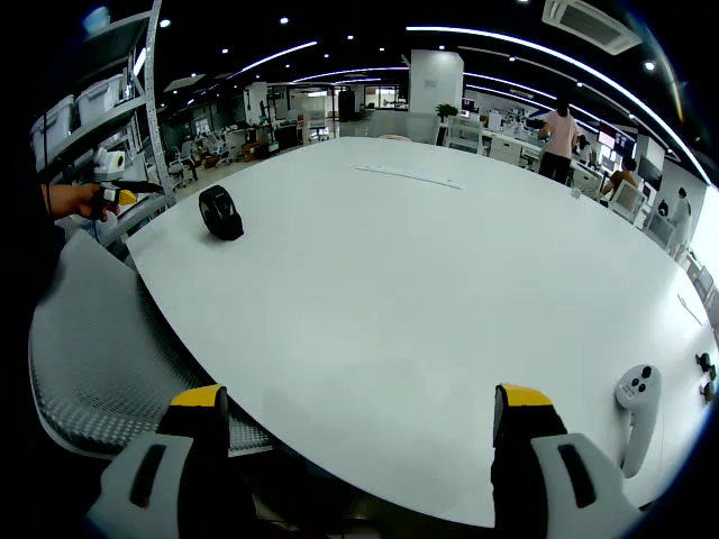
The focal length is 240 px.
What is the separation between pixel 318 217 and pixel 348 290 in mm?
189

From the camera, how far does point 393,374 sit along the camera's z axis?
0.188m

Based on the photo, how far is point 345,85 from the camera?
16.096 ft

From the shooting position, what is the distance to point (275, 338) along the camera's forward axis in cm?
21.5

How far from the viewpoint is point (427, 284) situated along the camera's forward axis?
0.886ft

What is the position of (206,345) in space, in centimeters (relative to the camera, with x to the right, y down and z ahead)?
(-16.5, 7.1, 20.3)

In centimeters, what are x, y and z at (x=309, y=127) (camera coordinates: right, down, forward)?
(-128.1, -355.9, 472.3)

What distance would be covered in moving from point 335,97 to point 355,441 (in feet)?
22.744

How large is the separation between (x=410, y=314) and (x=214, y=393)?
0.192 meters

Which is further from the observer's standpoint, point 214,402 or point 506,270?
point 506,270

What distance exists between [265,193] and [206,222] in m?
0.184

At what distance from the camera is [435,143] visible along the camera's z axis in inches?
43.16

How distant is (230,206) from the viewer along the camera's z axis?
336mm

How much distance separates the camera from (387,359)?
199 millimetres

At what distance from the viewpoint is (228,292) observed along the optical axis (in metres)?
0.262

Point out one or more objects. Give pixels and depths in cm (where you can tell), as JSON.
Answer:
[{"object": "tape measure", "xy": [221, 211], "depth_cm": 32.6}, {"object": "white controller", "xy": [637, 395]}]

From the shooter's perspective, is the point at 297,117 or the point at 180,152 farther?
the point at 297,117

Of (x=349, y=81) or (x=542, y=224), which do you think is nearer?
(x=542, y=224)
